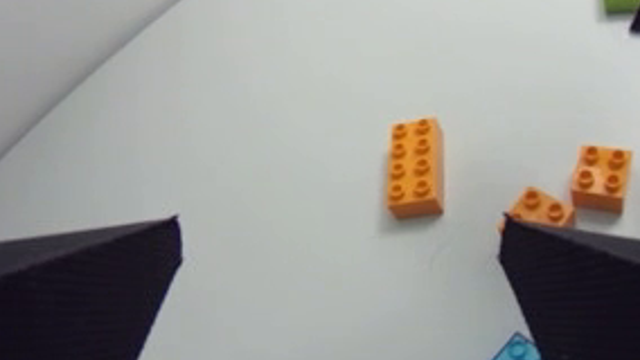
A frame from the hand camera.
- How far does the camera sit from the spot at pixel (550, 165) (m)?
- ~0.292 m.
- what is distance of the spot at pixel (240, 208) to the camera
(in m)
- ~0.397 m.
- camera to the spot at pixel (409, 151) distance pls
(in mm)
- ~326 mm.
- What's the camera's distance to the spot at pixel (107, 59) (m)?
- ~0.703 m.
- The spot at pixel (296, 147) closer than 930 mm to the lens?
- Yes.
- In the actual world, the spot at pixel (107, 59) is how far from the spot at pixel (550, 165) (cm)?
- ~63.9 cm.
